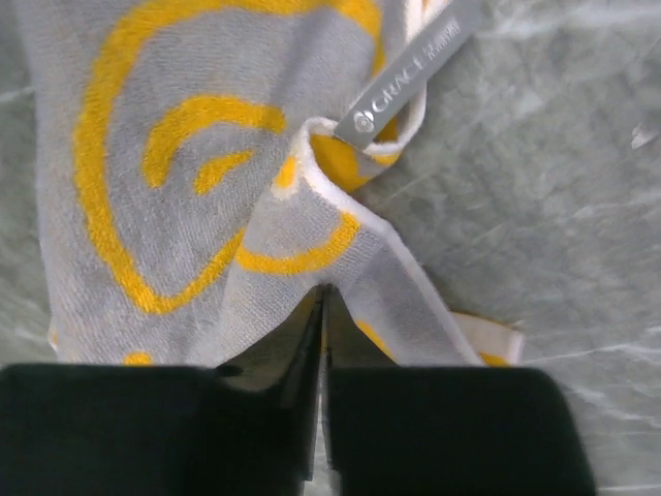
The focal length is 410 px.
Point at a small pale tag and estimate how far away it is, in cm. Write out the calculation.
Location: (439, 40)
Opposite edges: (394, 59), (422, 85)
Span in the image = sqrt((422 - 394)^2 + (85 - 59)^2) = 38 px
Actual span ≈ 1.3 cm
Distance = focal length * actual span / span in the image = 410 * 1.3 / 38 = 14.0 cm
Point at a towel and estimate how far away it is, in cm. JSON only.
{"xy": [198, 181], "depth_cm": 15.2}
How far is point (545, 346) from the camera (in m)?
0.203
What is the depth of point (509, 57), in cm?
15.1
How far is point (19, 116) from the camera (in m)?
0.181
